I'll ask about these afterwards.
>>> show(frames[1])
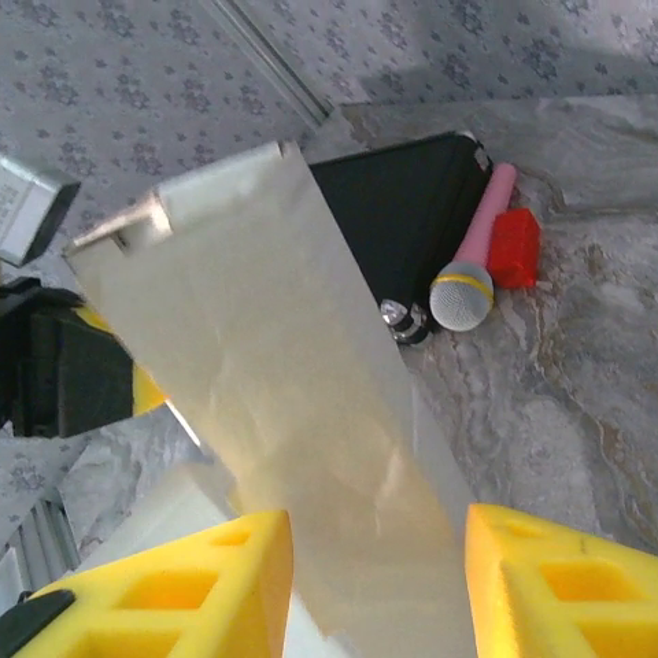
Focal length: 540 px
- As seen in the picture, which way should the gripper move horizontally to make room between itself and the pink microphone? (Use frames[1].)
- left
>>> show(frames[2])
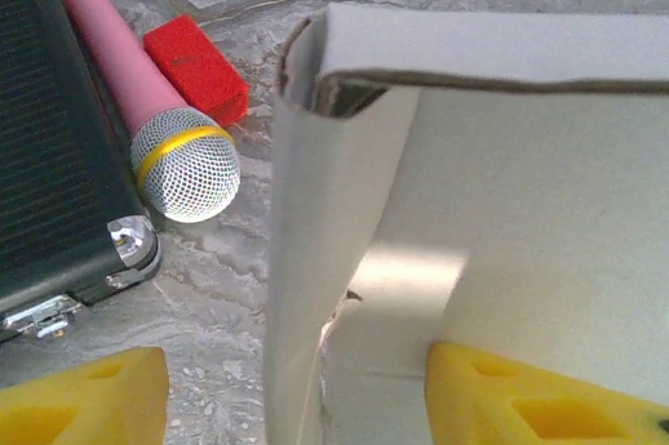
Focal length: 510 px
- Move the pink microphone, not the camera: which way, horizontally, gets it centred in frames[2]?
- right
